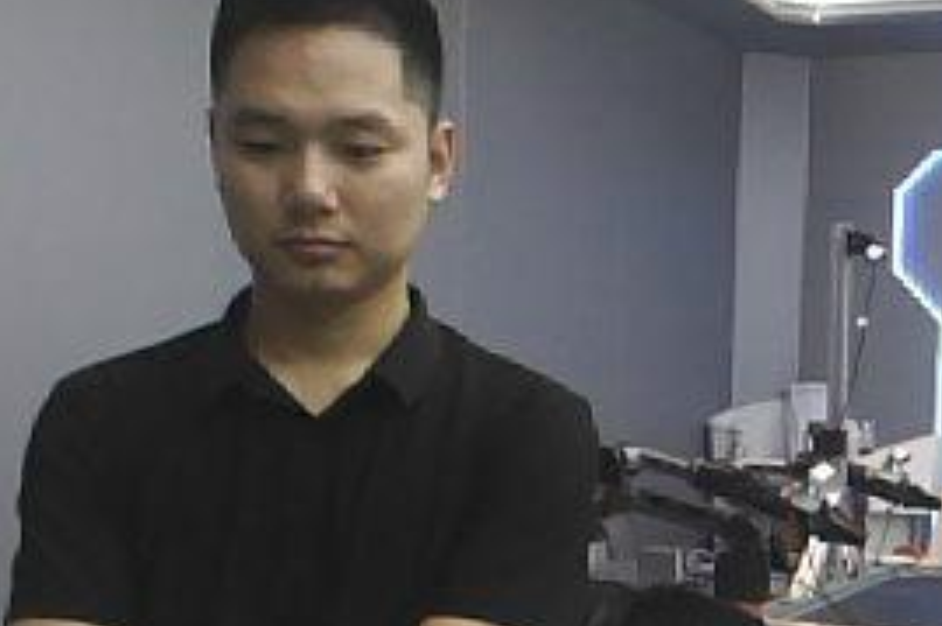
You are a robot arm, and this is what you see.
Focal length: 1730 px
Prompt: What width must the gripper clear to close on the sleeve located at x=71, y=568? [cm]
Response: 7.2 centimetres

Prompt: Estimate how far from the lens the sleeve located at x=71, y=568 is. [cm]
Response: 115.9 centimetres

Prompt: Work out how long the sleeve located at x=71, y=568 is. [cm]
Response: 16.1 centimetres

